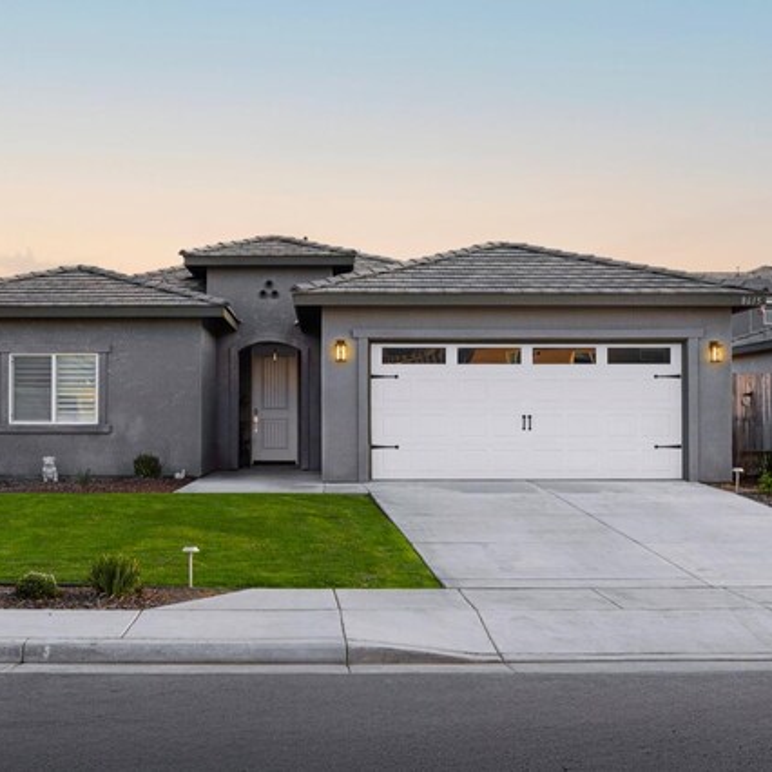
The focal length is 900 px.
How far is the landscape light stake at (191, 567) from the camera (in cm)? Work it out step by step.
Edge pixels: (194, 545), (188, 587)
Physical size: about 42.6 cm
Size in pixels = sqrt((194 - 188)^2 + (587 - 545)^2) = 42 px
Distance = focal length * physical size / size in pixels = 900 * 42.6 / 42 = 912.9 cm
